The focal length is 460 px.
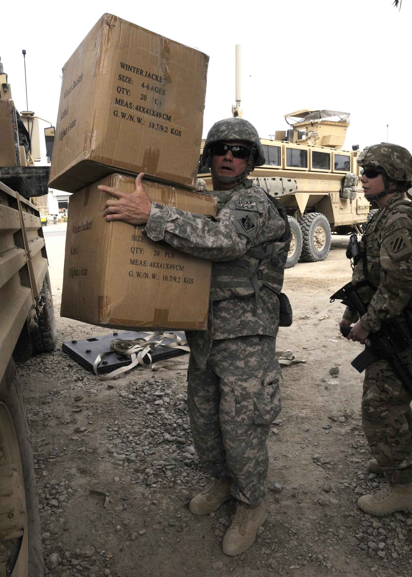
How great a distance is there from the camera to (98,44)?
1557 mm

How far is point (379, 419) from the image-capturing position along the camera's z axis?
213 centimetres

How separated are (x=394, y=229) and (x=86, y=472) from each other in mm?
1956

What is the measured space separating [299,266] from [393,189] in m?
7.89

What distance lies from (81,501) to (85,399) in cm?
119

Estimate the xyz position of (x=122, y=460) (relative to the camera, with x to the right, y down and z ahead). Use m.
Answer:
(-0.46, 0.96, 2.57)

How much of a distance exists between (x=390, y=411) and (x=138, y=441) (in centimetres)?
147

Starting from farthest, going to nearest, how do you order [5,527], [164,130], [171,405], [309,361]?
[309,361] → [171,405] → [164,130] → [5,527]

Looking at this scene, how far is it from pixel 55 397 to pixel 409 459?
241cm

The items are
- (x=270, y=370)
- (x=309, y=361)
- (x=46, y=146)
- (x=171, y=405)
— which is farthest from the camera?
(x=46, y=146)

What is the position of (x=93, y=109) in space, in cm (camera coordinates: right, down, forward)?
(-38, -61, 156)

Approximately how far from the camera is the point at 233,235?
173 cm

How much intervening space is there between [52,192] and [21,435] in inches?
1563

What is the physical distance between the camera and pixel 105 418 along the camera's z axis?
3.06m

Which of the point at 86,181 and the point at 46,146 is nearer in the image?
the point at 86,181

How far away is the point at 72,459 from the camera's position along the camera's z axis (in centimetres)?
257

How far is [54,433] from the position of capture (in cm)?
288

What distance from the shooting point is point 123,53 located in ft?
5.08

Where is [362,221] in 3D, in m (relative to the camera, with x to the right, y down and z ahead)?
(4.32, -1.85, 12.68)

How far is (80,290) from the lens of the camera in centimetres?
178

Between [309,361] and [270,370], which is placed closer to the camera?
[270,370]

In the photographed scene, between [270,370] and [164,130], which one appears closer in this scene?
[164,130]

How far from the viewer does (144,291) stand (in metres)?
1.68
